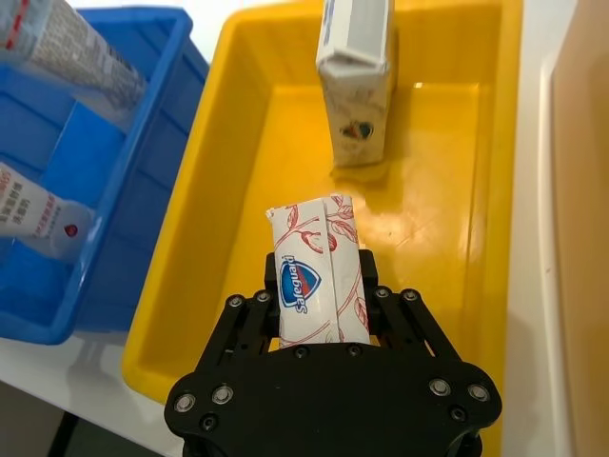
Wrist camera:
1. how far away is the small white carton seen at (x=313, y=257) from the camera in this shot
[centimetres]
It's about 15.4 centimetres away.
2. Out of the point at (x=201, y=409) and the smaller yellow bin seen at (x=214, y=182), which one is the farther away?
The smaller yellow bin seen at (x=214, y=182) sits farther back.
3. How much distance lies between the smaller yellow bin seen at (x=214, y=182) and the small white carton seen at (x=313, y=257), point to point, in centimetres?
I get 11.7 centimetres.
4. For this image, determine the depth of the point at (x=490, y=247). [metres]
The depth is 0.166 metres.
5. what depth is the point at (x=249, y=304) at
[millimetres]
I'd estimate 155 millimetres.
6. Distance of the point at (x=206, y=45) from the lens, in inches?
It's 13.8 inches away.
